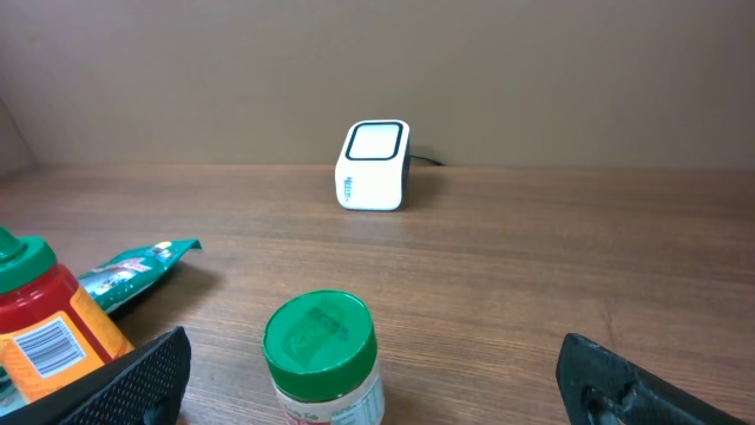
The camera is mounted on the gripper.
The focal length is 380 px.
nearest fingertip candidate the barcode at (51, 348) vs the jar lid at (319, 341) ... the jar lid
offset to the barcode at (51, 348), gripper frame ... left: 19.6 cm, down: 10.0 cm, forward: 10.1 cm
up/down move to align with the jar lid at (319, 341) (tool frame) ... down: 8.5 cm
